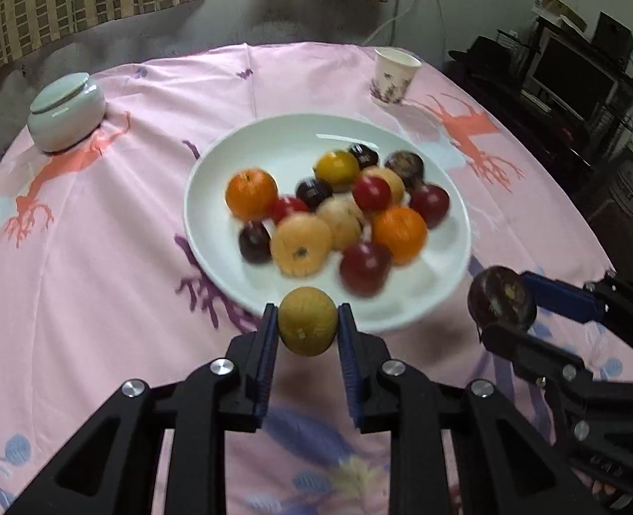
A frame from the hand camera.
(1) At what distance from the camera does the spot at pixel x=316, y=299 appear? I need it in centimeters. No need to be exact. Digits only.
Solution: 12
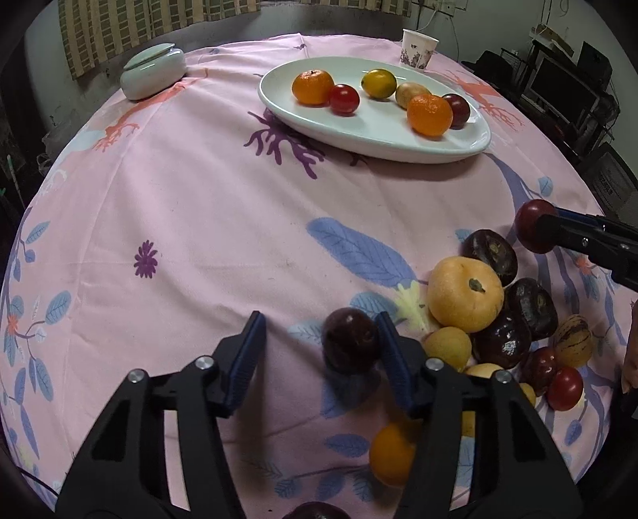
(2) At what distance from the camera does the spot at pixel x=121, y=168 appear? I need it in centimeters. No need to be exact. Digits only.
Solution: 18
